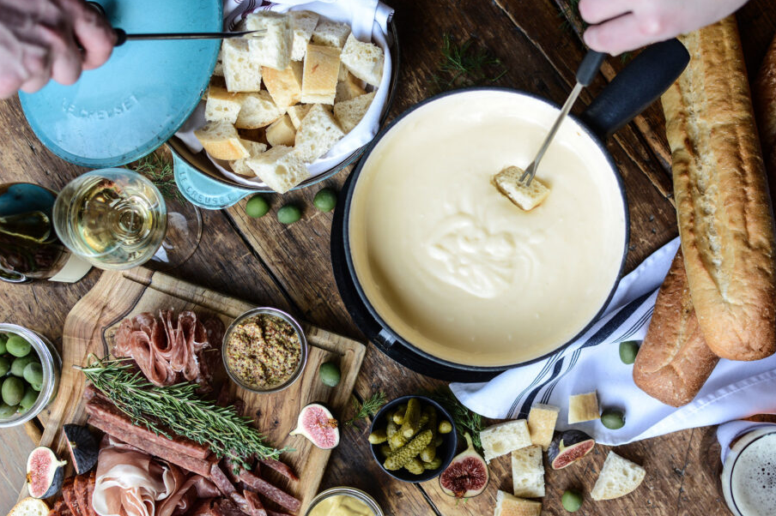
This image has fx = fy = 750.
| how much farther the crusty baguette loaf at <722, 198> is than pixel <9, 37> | 127 mm |
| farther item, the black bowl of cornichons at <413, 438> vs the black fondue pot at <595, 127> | the black bowl of cornichons |
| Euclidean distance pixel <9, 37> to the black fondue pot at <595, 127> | 380 mm |
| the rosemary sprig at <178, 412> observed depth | 667 mm |
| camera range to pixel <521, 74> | 648 mm |
